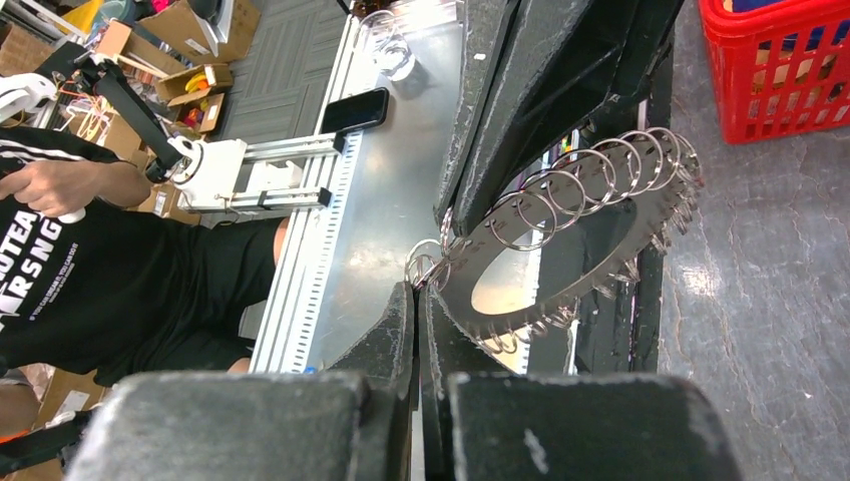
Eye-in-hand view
<question>Advance the TCP 48 cm along its approach direction: would it remain short of the red plastic basket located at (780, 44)? Write 1 for yes and 0 for no.</question>
<answer>0</answer>
<question>Left or right: where is the red plastic basket relative to the jaws? Reply in plain English.</question>
<answer>To bring the tool in line with the red plastic basket, nudge it right.</answer>
